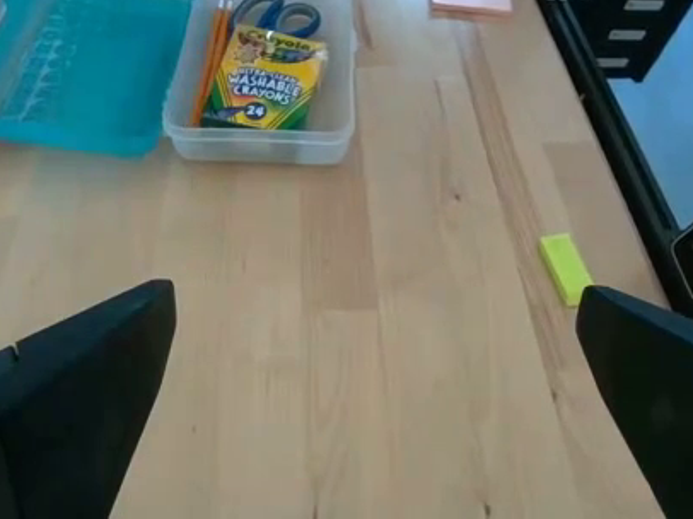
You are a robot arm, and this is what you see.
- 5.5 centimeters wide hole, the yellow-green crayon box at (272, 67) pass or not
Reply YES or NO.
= NO
